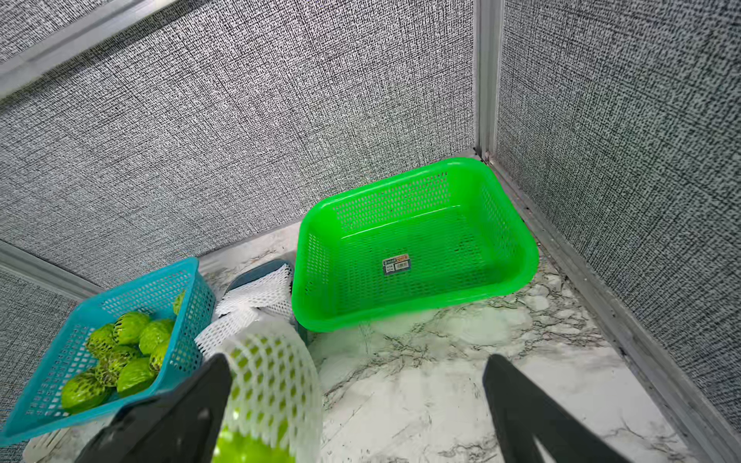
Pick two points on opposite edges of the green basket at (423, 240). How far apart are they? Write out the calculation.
Real size ≈ 37.8 cm
Edges: (296, 264), (520, 218)
Apparent size = sqrt((520 - 296)^2 + (264 - 218)^2) = 229 px
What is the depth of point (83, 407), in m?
0.495
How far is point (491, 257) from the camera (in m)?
0.463
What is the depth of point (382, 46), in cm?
45.1
